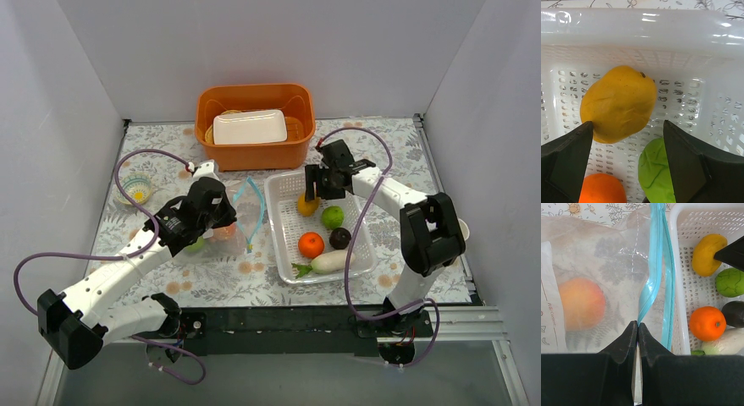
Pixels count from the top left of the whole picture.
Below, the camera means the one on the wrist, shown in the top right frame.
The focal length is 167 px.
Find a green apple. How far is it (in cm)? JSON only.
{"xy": [657, 173], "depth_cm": 15.1}
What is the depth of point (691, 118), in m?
0.19
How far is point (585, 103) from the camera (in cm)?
14.8
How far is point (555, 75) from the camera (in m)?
0.21
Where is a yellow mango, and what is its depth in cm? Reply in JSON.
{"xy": [618, 103], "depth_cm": 13.5}
